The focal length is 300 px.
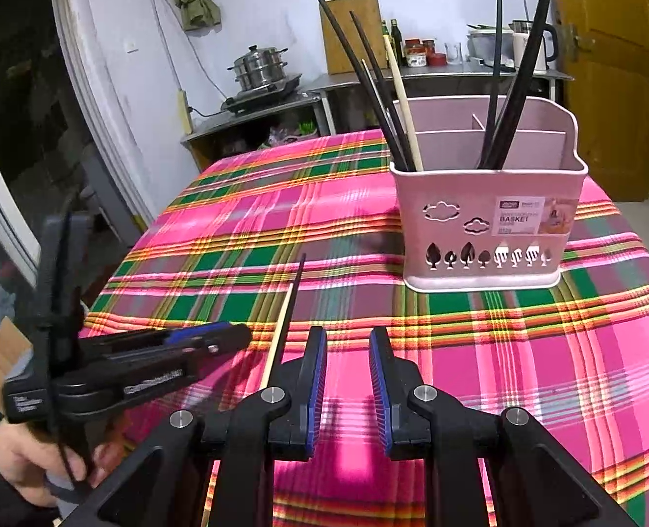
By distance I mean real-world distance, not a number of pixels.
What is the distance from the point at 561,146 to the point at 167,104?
1560 mm

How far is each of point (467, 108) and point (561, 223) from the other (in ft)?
0.420

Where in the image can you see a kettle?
(541, 61)

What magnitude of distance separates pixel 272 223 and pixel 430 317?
246mm

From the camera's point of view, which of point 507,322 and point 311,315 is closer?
point 507,322

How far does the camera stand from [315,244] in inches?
13.33

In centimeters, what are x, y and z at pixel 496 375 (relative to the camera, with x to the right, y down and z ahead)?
(11.8, 7.9, 17.6)

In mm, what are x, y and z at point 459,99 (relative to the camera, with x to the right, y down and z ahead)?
(115, -144, 217)

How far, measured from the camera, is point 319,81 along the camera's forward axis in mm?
1300

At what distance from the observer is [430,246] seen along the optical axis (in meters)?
0.222

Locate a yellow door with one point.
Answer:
[612, 55]

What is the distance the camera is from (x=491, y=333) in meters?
0.199

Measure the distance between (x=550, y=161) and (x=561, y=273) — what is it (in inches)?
4.04

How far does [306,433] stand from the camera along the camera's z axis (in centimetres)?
6.9

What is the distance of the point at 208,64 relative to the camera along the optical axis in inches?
56.84

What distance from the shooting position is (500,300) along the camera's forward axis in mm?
218

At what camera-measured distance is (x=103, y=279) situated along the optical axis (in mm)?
1889

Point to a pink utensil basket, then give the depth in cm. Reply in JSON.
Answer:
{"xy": [487, 207], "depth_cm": 18.4}

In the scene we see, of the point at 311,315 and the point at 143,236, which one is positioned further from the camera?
the point at 143,236

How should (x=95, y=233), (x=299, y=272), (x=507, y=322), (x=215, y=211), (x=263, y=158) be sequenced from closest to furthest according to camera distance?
(x=507, y=322) → (x=299, y=272) → (x=215, y=211) → (x=263, y=158) → (x=95, y=233)
